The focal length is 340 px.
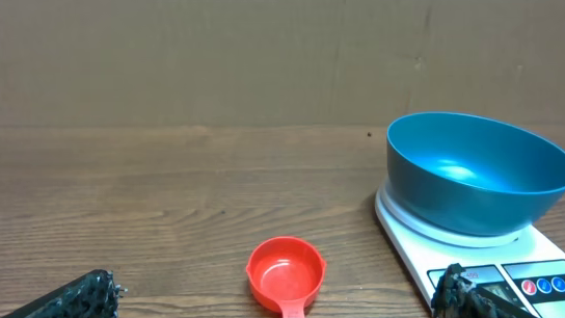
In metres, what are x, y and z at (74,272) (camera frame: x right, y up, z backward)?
(-0.194, -0.106, -0.307)

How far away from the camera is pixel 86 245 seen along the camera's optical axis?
13.27 inches

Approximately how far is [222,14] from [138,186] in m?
0.291

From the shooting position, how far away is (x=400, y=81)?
1.994 ft

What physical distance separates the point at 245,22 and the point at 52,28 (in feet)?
0.960

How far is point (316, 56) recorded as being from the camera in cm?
57.2

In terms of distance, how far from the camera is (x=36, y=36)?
0.515 m

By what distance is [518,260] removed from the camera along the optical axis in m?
0.308

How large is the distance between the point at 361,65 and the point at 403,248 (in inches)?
14.33

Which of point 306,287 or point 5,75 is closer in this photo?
point 306,287

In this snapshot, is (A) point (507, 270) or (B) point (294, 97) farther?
(B) point (294, 97)

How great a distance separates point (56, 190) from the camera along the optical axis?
42.0 centimetres

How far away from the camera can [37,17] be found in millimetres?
502

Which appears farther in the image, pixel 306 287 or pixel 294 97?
pixel 294 97

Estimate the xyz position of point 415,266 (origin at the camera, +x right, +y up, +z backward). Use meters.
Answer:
(0.120, -0.097, -0.300)

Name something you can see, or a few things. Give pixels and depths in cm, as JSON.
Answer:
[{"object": "red scoop", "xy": [287, 279], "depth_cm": 30.0}, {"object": "white scale", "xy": [513, 282], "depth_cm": 28.9}, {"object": "brown cardboard wall", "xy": [208, 55], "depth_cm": 55.4}, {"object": "blue bowl", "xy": [482, 171], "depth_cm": 39.4}]

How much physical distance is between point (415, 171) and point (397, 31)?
355 millimetres

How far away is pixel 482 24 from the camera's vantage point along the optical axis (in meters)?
0.573
